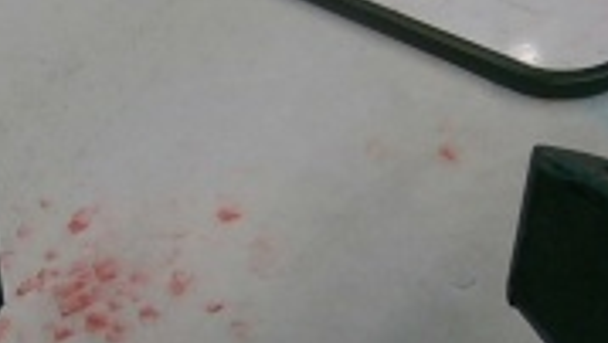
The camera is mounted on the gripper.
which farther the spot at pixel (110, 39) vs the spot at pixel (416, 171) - The spot at pixel (110, 39).
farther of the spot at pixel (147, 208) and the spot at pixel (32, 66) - The spot at pixel (32, 66).
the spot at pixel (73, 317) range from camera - 14.0 cm.
